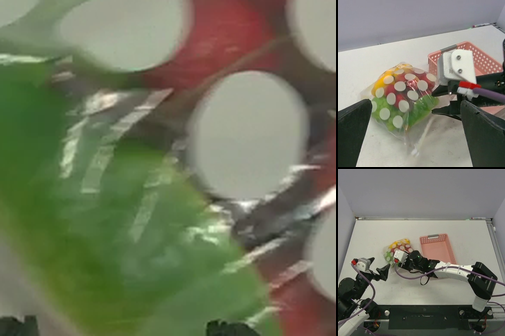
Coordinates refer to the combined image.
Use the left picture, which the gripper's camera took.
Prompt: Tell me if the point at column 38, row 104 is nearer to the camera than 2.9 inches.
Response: No.

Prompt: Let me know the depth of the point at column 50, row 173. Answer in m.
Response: 0.168 metres.

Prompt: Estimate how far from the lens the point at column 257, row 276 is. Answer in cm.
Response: 16.8 centimetres.

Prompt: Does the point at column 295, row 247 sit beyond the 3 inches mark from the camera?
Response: Yes.

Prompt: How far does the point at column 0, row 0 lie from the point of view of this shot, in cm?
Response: 19.2 centimetres.

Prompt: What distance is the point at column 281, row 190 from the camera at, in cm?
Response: 17.6 centimetres.

